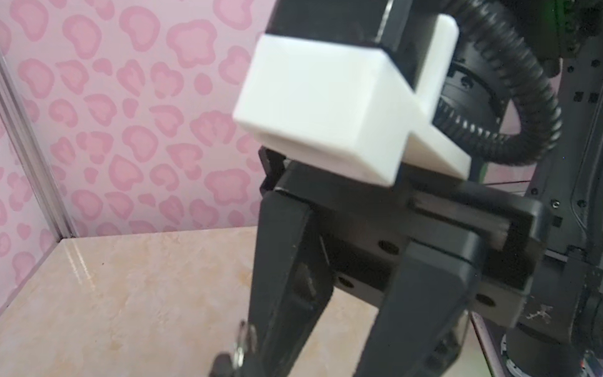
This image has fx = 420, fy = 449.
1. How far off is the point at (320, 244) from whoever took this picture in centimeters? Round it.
17
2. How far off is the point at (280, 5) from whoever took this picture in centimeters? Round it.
9
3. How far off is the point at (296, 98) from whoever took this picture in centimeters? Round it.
8
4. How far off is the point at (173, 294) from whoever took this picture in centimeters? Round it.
65
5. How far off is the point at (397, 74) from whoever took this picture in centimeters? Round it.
9
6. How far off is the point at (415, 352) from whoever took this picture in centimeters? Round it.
13
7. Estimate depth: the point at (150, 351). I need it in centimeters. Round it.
57
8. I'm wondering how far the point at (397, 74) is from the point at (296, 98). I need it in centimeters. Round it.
2
